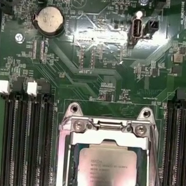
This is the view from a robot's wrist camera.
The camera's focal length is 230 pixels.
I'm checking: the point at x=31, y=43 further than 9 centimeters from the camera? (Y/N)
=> Y
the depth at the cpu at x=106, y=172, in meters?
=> 0.164 meters
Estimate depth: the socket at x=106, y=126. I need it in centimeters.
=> 17.0 centimeters
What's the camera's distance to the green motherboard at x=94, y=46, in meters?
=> 0.181 meters
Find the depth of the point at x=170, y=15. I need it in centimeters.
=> 18.3 centimeters
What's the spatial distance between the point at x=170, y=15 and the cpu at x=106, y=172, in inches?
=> 5.1 inches
